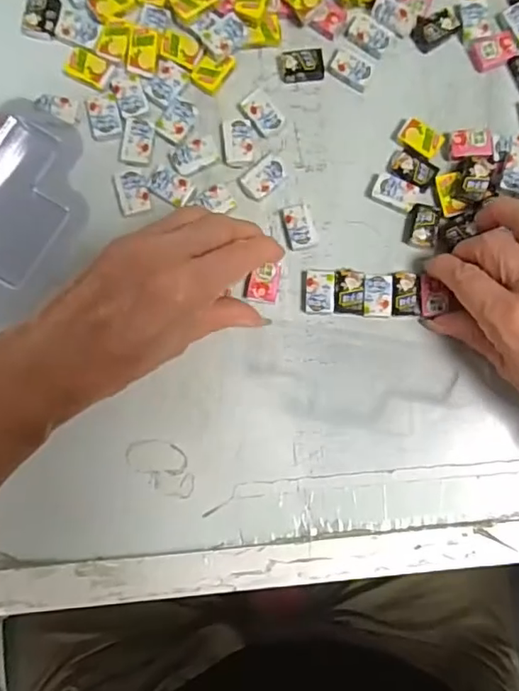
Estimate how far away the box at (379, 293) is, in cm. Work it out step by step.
Edges: (377, 274), (377, 317)
Actual span ≈ 2.5 cm
Span in the image = 317 − 274 = 43 px
Focal length ≈ 560 px
Depth = focal length × actual span ÷ span in the image = 560 × 2.5 ÷ 43 = 32.6 cm
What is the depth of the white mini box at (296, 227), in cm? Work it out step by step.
Edges: (293, 205), (304, 249)
Actual span ≈ 2.7 cm
Span in the image = √((304 − 293)² + (249 − 205)²) = 45 px
Depth = focal length × actual span ÷ span in the image = 560 × 2.7 ÷ 45 = 33.6 cm
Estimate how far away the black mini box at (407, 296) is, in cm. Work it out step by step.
Edges: (405, 271), (405, 316)
Actual span ≈ 2.7 cm
Span in the image = 316 − 271 = 45 px
Depth = focal length × actual span ÷ span in the image = 560 × 2.7 ÷ 45 = 33.6 cm
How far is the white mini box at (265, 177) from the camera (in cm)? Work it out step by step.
Edges: (245, 194), (282, 161)
Actual span ≈ 3.0 cm
Span in the image = √((282 − 245)² + (194 − 161)²) = 50 px
Depth = focal length × actual span ÷ span in the image = 560 × 3.0 ÷ 50 = 33.6 cm
